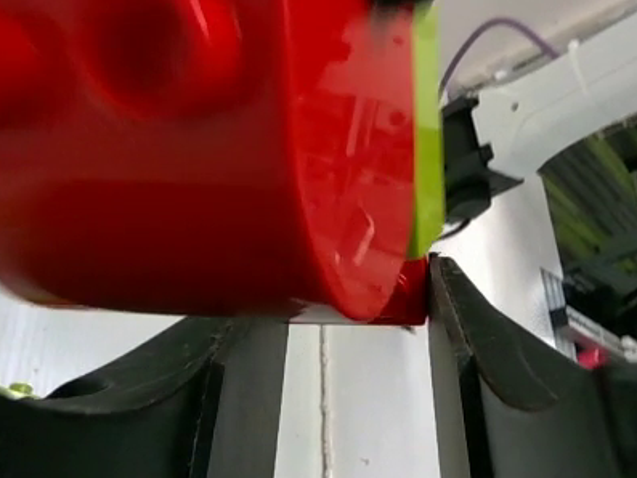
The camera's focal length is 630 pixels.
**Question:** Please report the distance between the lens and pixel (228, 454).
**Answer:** around 3.6 in

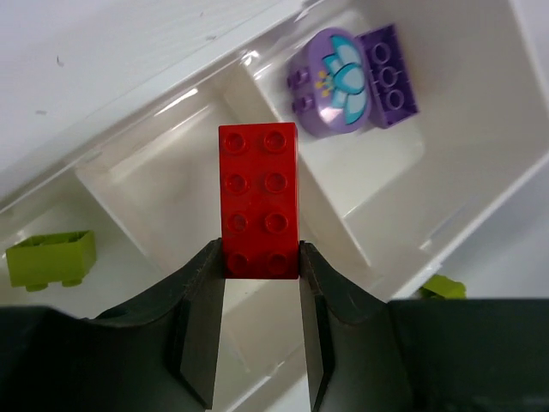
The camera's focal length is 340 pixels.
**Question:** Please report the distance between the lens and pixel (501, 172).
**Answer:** around 7.9 in

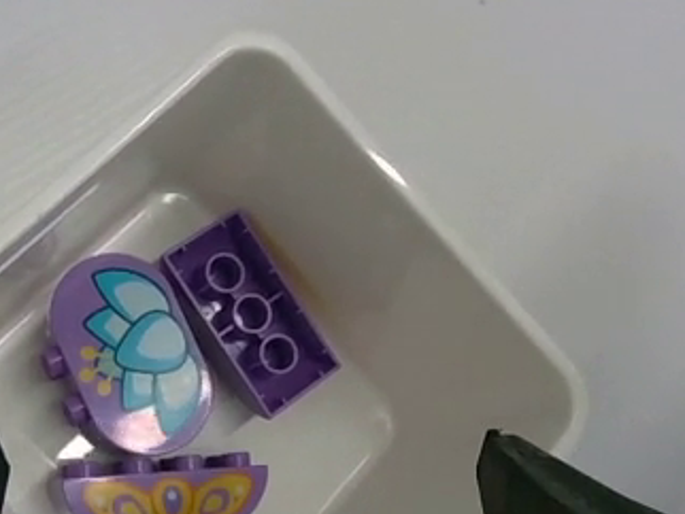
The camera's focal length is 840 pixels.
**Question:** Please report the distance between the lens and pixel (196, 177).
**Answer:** around 11.0 in

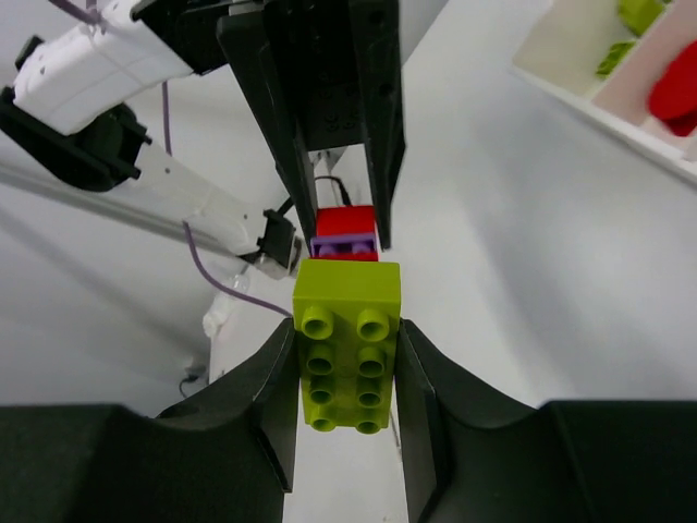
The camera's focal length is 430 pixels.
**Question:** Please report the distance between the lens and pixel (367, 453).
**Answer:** around 20.1 in

